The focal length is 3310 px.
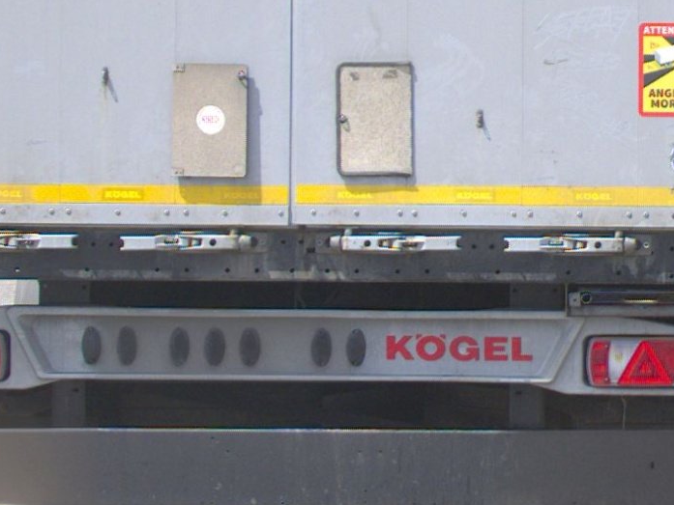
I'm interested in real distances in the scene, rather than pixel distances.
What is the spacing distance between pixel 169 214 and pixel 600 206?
45.3 inches

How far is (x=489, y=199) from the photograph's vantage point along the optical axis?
8.79 meters

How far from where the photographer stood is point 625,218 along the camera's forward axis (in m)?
8.76

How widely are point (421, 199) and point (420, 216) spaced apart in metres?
0.05

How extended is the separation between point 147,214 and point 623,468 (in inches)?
56.9

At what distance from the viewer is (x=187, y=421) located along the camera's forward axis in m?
9.87

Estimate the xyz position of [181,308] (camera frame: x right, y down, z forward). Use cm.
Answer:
(-51, 18, 1087)

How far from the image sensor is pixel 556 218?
878 centimetres

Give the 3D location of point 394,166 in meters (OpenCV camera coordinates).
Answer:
(0.16, -0.23, 9.11)

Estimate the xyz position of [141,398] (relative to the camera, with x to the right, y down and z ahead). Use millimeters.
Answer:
(-556, 412, 9526)

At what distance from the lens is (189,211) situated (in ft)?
29.1

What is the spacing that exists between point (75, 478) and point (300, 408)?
3.80 feet

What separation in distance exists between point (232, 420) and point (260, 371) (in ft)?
3.06

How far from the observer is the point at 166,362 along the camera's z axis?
909cm

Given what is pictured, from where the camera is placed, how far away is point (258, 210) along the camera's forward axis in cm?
884

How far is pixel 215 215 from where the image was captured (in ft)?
29.1

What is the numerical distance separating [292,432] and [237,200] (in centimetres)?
84

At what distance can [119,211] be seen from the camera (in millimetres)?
8888
